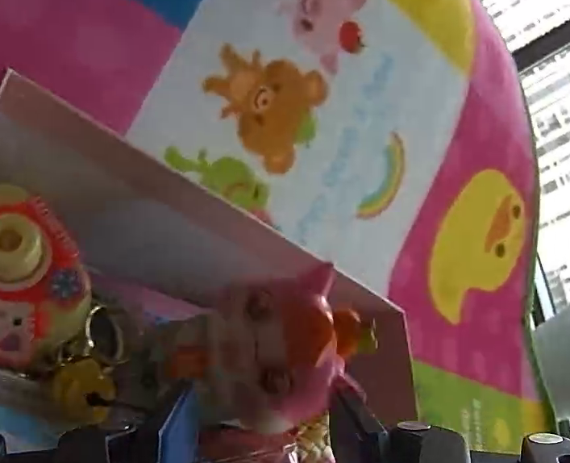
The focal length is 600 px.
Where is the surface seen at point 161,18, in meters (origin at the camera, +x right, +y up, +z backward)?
(-0.053, 0.094, -0.250)

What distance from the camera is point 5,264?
0.159m

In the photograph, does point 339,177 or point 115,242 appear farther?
point 339,177

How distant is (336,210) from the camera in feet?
1.113

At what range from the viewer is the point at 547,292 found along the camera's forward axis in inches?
81.04

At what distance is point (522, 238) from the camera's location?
0.482 meters

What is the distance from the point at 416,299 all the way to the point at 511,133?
158mm

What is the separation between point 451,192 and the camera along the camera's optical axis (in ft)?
1.321

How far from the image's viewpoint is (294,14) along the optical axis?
29.5cm

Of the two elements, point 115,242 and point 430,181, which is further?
point 430,181

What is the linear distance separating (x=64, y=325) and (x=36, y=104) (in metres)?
0.064

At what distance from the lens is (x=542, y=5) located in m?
2.503

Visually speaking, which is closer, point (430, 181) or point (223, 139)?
point (223, 139)

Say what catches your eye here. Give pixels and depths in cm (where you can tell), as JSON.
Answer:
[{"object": "pink fox-like figurine", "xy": [276, 344]}, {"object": "yellow bell", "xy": [79, 388], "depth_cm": 16.0}]

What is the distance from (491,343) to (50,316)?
389 millimetres

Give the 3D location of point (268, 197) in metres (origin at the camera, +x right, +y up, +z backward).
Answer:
(-0.009, 0.018, -0.309)

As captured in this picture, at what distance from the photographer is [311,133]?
31.6cm
